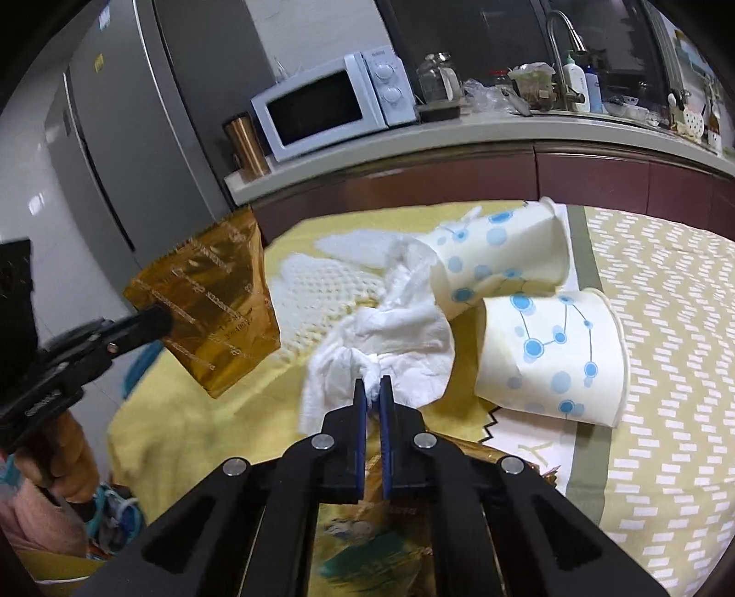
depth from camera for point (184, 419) About 20.3 cm.
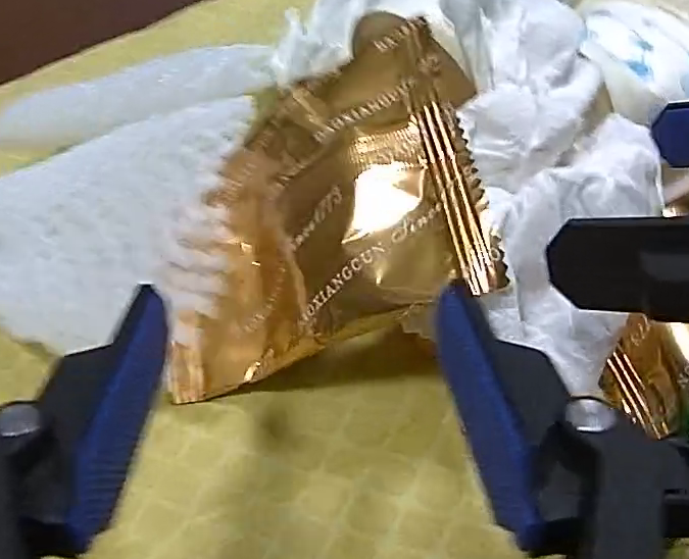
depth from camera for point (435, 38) About 15.5 cm.
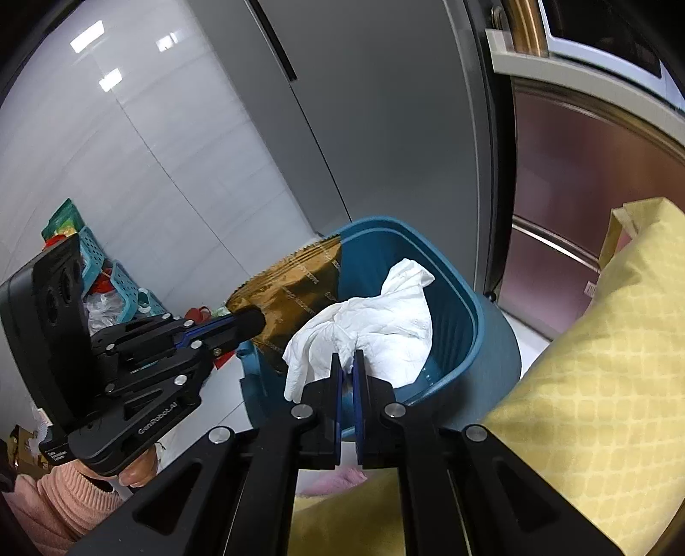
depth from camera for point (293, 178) About 108.5 cm.
